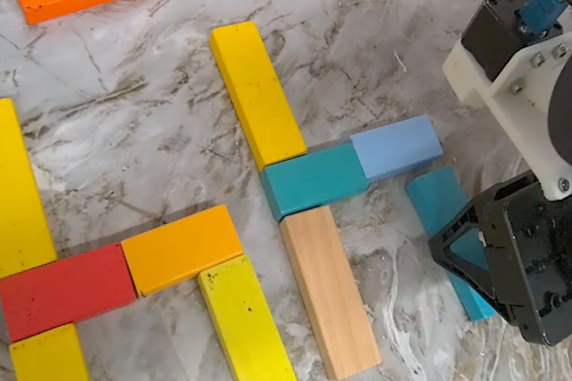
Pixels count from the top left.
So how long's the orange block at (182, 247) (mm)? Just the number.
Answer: 59
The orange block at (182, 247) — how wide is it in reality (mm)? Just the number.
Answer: 30
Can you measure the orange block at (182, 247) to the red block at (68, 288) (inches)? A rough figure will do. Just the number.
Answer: 2
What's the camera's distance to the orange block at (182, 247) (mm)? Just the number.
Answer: 283
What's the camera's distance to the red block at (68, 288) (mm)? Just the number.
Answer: 263
